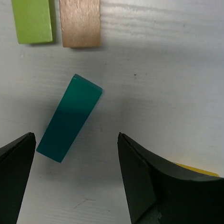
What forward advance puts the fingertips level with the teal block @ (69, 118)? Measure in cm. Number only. 1.4
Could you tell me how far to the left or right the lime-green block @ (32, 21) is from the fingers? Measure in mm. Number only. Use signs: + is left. +28
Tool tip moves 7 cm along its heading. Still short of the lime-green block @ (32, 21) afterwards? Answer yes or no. no
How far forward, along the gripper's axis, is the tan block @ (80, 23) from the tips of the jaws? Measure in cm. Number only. 3.1
